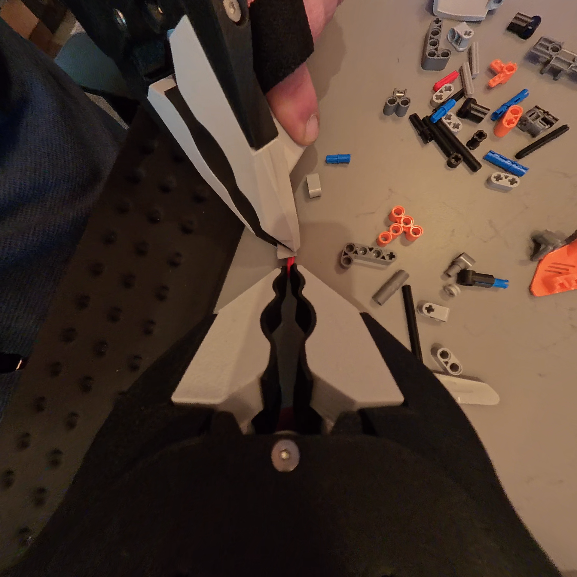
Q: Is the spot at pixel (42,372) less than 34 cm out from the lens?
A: yes
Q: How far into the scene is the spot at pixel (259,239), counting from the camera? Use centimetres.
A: 16.3 cm
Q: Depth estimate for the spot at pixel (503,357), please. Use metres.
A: 0.135 m
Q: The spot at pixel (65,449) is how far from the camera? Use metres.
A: 0.137 m
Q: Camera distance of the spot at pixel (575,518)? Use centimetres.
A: 12.0 cm
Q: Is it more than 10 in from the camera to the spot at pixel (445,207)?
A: no
